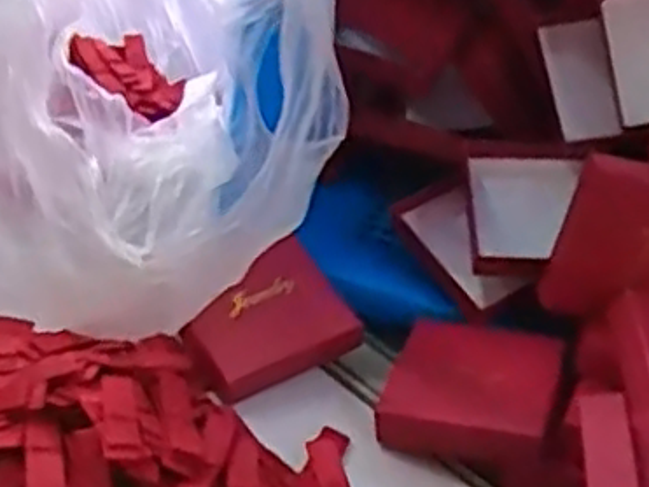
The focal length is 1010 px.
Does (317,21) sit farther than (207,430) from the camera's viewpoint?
No

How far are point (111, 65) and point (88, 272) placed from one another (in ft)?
1.038

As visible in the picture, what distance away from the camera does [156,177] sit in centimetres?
52.6

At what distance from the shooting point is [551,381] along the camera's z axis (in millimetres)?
559

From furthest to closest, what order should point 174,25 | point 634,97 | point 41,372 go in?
point 174,25
point 634,97
point 41,372

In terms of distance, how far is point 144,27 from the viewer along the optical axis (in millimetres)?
824

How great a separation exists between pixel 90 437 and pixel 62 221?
11.7cm

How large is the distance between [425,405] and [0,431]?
0.217 m

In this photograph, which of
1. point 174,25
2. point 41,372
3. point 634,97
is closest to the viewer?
point 41,372

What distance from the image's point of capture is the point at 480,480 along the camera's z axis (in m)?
0.544

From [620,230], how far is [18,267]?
1.060 feet

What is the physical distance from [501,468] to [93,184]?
0.846 ft

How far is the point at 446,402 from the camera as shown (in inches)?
21.49

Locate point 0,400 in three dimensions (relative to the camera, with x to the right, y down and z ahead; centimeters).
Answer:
(-15.6, 7.5, 49.1)

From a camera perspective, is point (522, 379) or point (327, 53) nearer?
point (327, 53)

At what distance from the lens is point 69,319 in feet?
1.819

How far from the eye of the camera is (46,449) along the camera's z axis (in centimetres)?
46.9

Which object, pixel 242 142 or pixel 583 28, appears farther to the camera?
pixel 583 28

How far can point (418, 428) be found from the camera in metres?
0.543

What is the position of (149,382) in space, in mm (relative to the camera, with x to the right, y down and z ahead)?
(-92, 73, 539)

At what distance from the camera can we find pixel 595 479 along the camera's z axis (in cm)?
43.4

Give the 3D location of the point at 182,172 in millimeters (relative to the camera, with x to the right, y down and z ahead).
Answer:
(-75, -37, 532)
